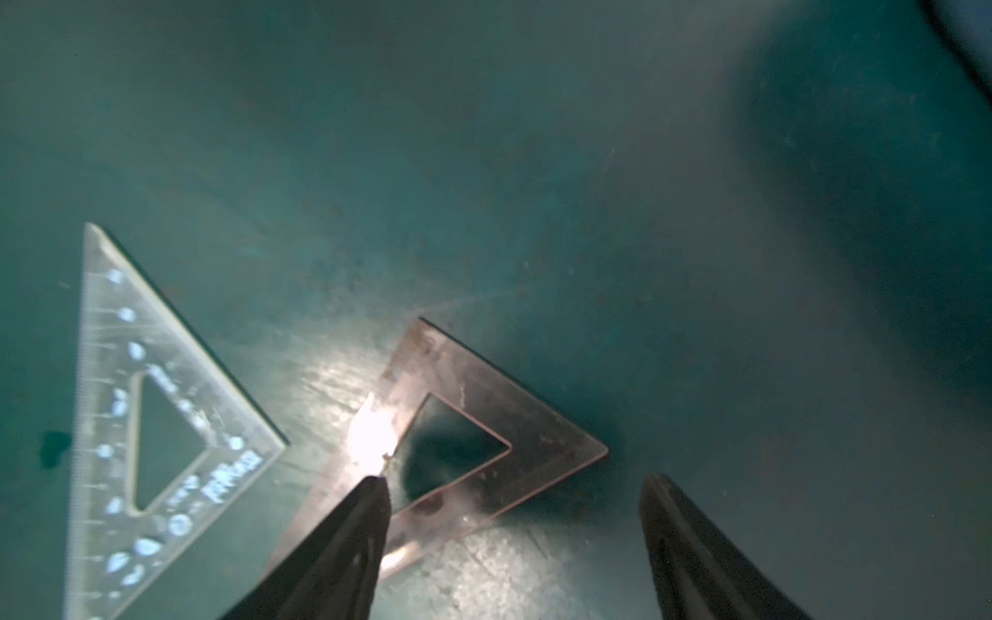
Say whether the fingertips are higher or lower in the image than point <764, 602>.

Higher

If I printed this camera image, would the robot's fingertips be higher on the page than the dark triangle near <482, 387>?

No

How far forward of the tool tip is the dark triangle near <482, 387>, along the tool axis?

2.9 cm

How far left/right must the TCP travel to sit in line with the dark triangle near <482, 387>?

Left by 0.8 cm

